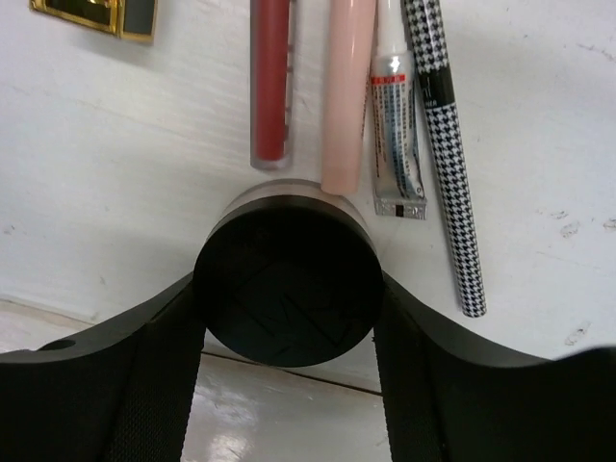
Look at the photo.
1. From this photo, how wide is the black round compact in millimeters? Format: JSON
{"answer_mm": 61}
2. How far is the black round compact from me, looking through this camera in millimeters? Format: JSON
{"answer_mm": 121}
